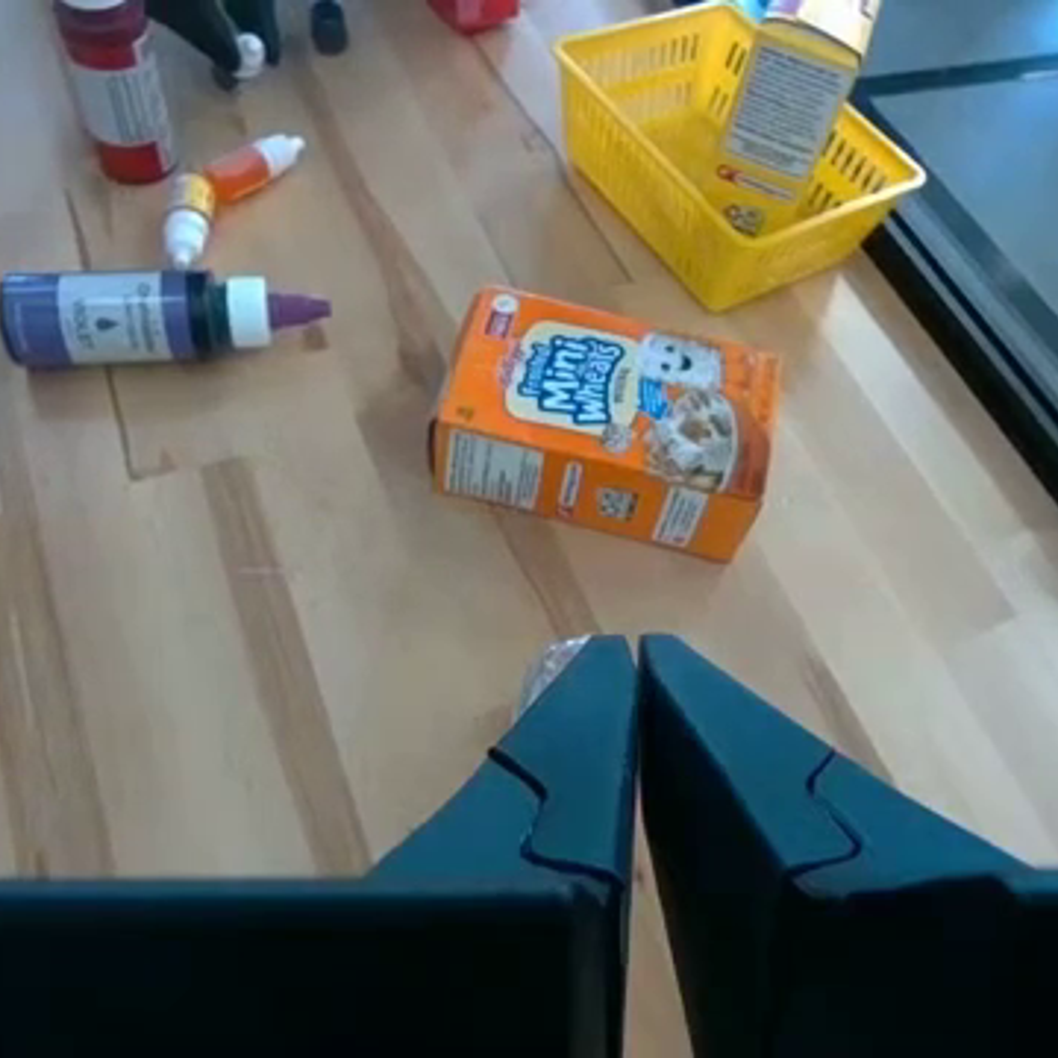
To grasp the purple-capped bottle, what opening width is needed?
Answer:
About 3.3 centimeters, judging by the image.
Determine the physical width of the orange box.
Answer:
Probably around 8.1 centimeters.
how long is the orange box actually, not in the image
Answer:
11.9 centimeters, roughly.
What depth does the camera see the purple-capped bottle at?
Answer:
About 35.4 centimeters.
